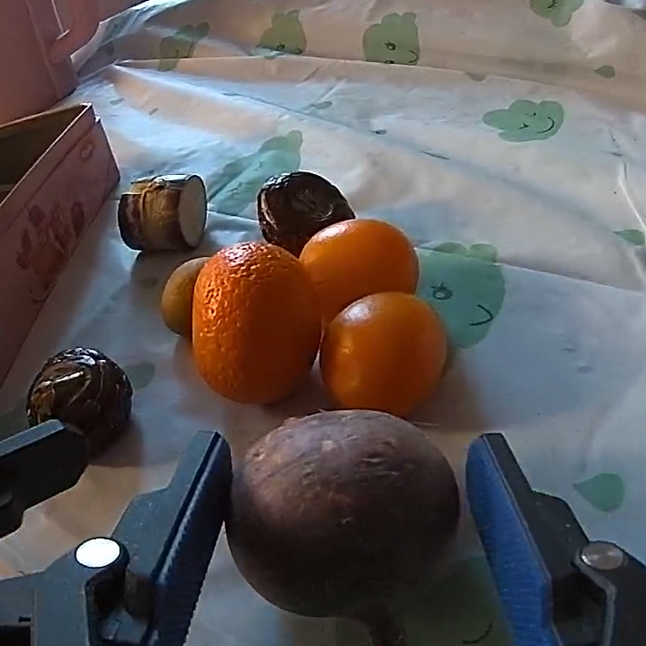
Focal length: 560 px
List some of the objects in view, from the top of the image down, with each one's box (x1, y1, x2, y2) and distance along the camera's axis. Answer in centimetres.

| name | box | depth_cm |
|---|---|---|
| dark wrapped ball | [257, 171, 355, 255] | 20.6 |
| small cylindrical snack | [118, 174, 207, 251] | 21.7 |
| orange fruit | [299, 219, 419, 325] | 17.0 |
| orange fruit | [191, 242, 322, 405] | 14.3 |
| orange fruit | [320, 292, 447, 416] | 14.2 |

